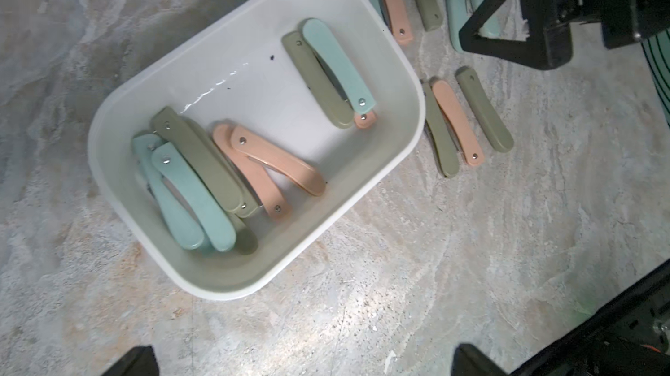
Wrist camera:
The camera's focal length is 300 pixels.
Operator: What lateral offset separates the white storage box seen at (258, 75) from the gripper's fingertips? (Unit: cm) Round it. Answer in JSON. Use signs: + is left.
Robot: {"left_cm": 4}
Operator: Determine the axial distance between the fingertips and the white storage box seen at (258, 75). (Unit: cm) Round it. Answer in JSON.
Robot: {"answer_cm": 24}
